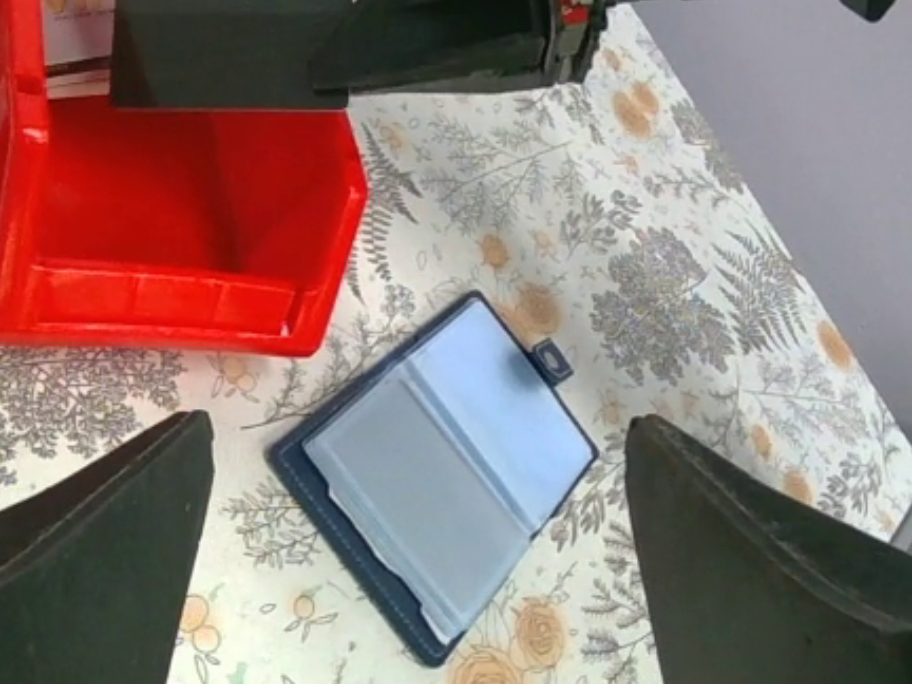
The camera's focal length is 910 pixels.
1. In the photo, does the red bin at <163, 220> lie right or left of the card holder at <431, 467>?
Left
2. To land on the card holder at <431, 467>, should the red bin at <163, 220> move up or down on screen?
Down
3. Is the card holder at <431, 467> under 13 cm wide? (Y/N)
Y
